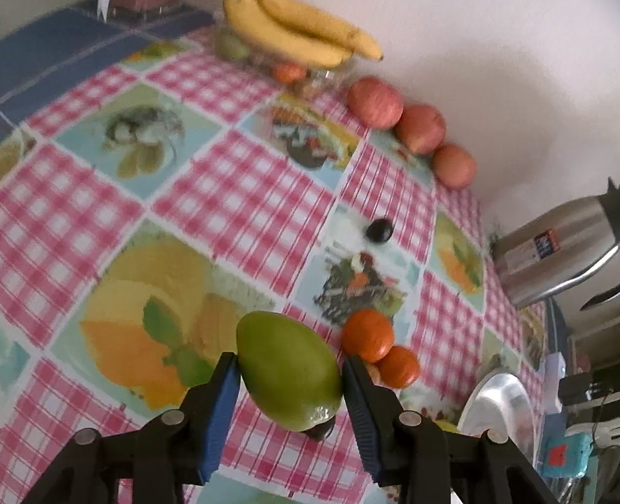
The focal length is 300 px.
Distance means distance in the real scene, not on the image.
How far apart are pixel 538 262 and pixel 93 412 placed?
1.748 feet

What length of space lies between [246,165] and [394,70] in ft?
1.007

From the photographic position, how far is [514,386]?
0.285 m

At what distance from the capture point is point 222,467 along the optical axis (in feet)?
0.474

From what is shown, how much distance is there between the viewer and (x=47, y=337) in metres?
0.126

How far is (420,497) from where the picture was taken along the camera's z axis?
0.147 feet

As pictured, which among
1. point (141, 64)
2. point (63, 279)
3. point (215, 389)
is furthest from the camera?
point (141, 64)

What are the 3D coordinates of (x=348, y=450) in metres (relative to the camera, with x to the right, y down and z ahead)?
(0.031, 0.146, 0.188)

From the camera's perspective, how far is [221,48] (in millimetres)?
312

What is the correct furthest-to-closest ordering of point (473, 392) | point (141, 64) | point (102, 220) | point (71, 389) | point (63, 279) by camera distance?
point (141, 64), point (473, 392), point (102, 220), point (63, 279), point (71, 389)

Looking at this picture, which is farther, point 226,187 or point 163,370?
point 226,187

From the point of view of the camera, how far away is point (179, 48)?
29.7cm

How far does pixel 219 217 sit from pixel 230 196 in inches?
0.89

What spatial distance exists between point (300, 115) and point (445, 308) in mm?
272

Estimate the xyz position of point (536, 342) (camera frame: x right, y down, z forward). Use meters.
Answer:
(0.415, 0.148, 0.417)

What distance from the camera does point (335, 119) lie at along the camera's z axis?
36.5 cm

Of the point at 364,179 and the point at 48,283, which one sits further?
the point at 364,179

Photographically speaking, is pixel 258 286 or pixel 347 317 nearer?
pixel 258 286

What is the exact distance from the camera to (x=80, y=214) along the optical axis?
16.8cm

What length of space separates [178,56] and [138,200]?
222mm

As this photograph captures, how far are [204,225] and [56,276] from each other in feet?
0.374

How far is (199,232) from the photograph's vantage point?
20.9 cm

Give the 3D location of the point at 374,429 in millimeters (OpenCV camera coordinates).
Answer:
(18, 48, 71)
